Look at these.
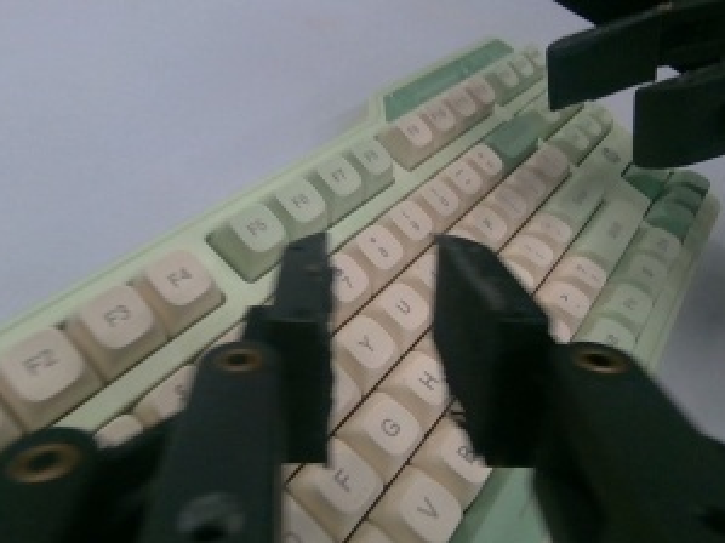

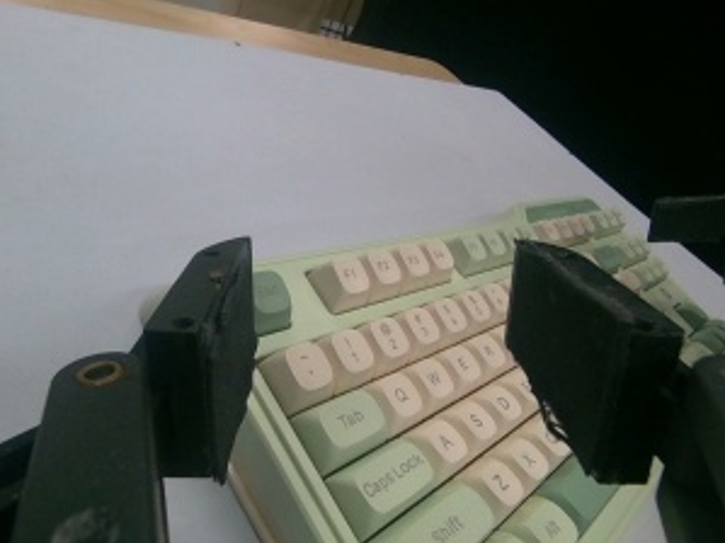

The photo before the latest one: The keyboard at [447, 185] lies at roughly 0.200 m from the camera.
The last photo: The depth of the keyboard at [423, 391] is 0.176 m.
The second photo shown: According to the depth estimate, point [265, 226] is 0.249 m from the camera.
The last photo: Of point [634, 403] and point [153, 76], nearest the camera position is point [634, 403].
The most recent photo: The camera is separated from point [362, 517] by 0.135 m.
